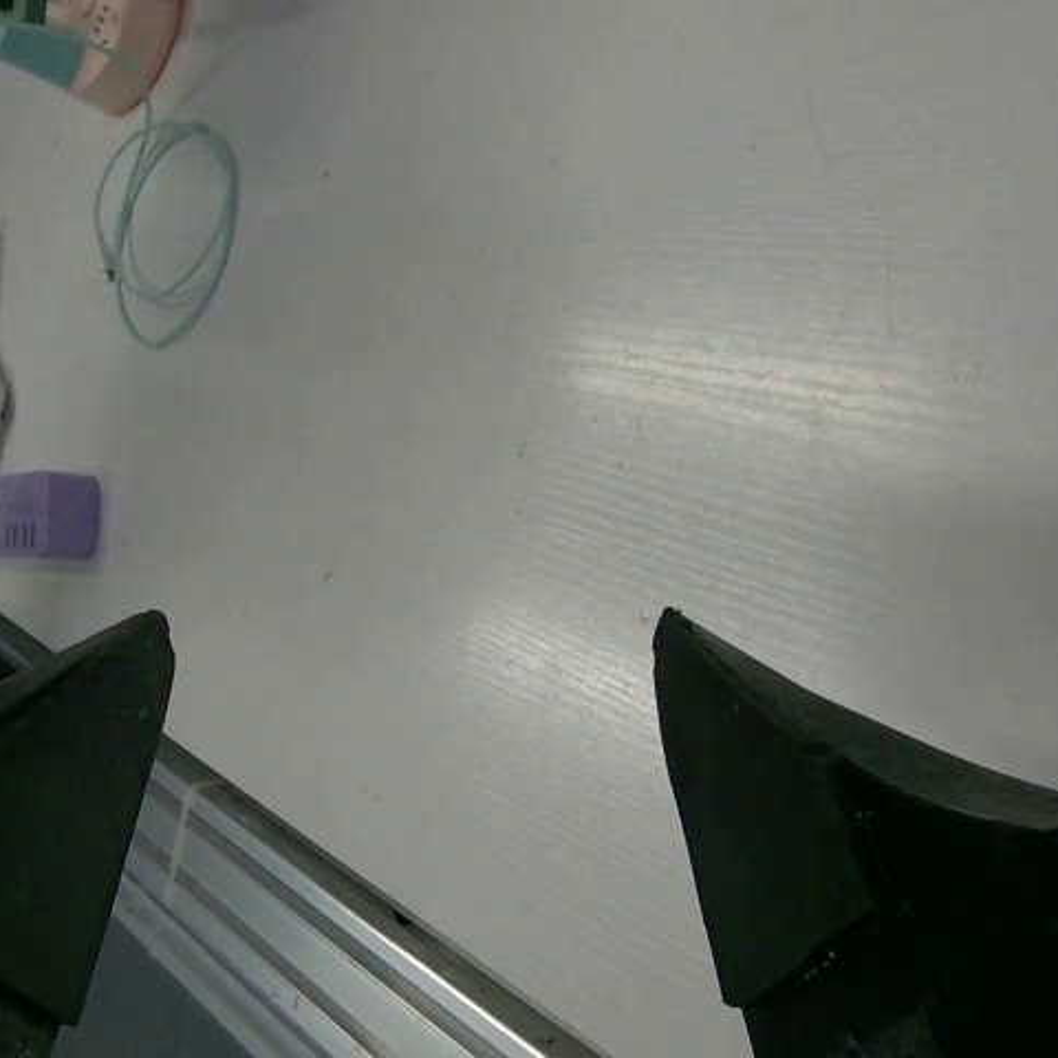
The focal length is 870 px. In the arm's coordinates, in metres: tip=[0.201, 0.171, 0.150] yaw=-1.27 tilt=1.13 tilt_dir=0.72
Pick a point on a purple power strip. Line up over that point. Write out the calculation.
Purple power strip: at (16, 516)
Going straight down, the gripper lands at: (740, 623)
Offset right in the image ≈ -0.404 m
Offset up in the image ≈ 0.056 m
Image right, in the arm's axes = (cos(yaw), sin(yaw)) = (cos(-1.27), sin(-1.27)) = (0.296, -0.955)
Image up, in the arm's axes = (-sin(yaw), cos(yaw)) = (0.955, 0.296)
Move = offset right · image right + offset up · image up = -0.404 · (0.296, -0.955) + 0.056 · (0.955, 0.296) = (-0.066, 0.402) m
New position = tip + move = (0.201, 0.171) + (-0.066, 0.402) = (0.135, 0.573) m
Distance to move = √((-0.066)² + 0.402²) = 0.407 m
Lined up before the move (within 0.02 m)? 0.407 ≥ 0.02, so no
